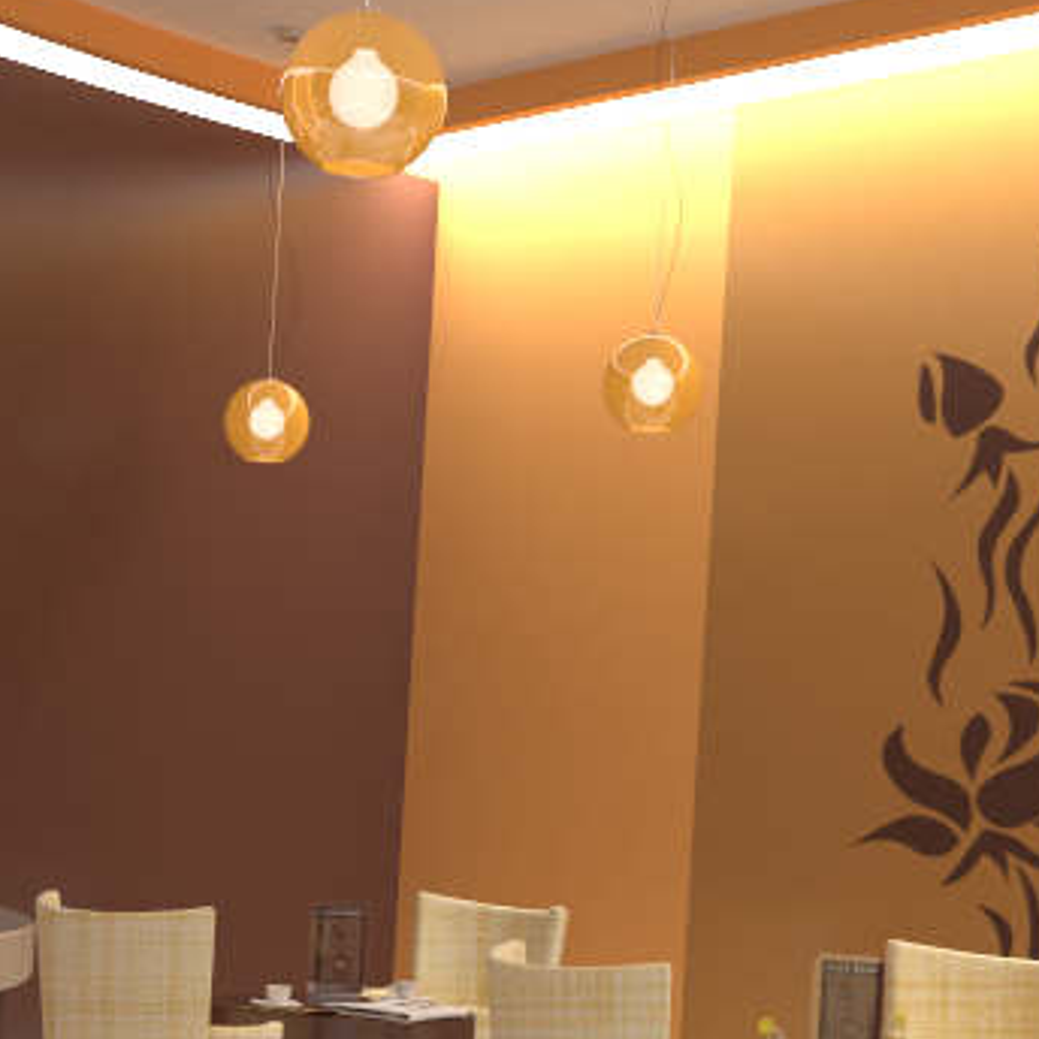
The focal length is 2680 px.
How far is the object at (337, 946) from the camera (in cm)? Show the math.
Endpoints: (338, 903), (335, 1000)
Real size ≈ 30.7 cm
Apparent size = sqrt((338 - 335)^2 + (1000 - 903)^2) = 97 px
Depth = focal length * real size / apparent size = 2680 * 30.7 / 97 = 848.2 cm
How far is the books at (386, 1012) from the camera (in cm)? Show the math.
Endpoints: (315, 1009), (475, 1012)
Real size ≈ 49.4 cm
Apparent size = sqrt((475 - 315)^2 + (1012 - 1009)^2) = 160 px
Depth = focal length * real size / apparent size = 2680 * 49.4 / 160 = 827.5 cm
